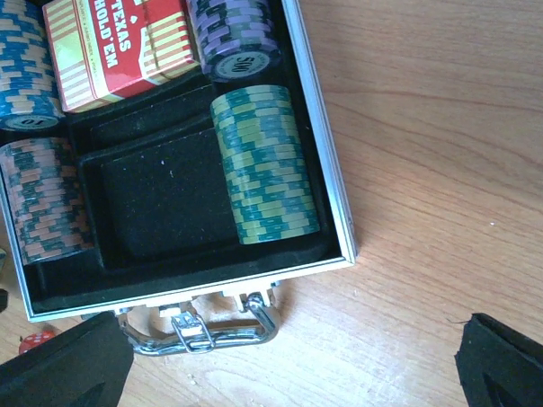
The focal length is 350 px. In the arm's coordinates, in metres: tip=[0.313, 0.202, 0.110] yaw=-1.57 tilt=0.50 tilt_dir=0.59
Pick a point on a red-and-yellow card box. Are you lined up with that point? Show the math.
Red-and-yellow card box: pixel (120, 44)
Spot straight below the gripper: (335, 275)
Gap right in the picture ≈ -0.119 m
Gap up in the picture ≈ 0.117 m
Picture right, in the arm's axes = (cos(yaw), sin(yaw)) = (cos(-1.57), sin(-1.57)) = (0.001, -1.000)
Picture up, in the arm's axes = (-sin(yaw), cos(yaw)) = (1.000, 0.001)
Move = gap right · picture right + gap up · picture up = -0.119 · (0.001, -1.000) + 0.117 · (1.000, 0.001) = (0.117, 0.119) m
New position = tip + move = (0.313, 0.202) + (0.117, 0.119) = (0.430, 0.321) m
Length of the move = √(0.117² + 0.119²) = 0.167 m
Lined up (within 0.02 m)? 0.167 ≥ 0.02, so no
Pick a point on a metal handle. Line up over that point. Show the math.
Metal handle: pixel (210, 339)
Spot straight below the gripper: (335, 275)
Gap right in the picture ≈ -0.073 m
Gap up in the picture ≈ -0.046 m
Picture right, in the arm's axes = (cos(yaw), sin(yaw)) = (cos(-1.57), sin(-1.57)) = (0.001, -1.000)
Picture up, in the arm's axes = (-sin(yaw), cos(yaw)) = (1.000, 0.001)
Move = gap right · picture right + gap up · picture up = -0.073 · (0.001, -1.000) + (-0.046) · (1.000, 0.001) = (-0.046, 0.073) m
New position = tip + move = (0.313, 0.202) + (-0.046, 0.073) = (0.267, 0.275) m
Length of the move = √((-0.046)² + 0.073²) = 0.086 m
Lined up to begin with (within 0.02 m)? 0.086 ≥ 0.02, so no
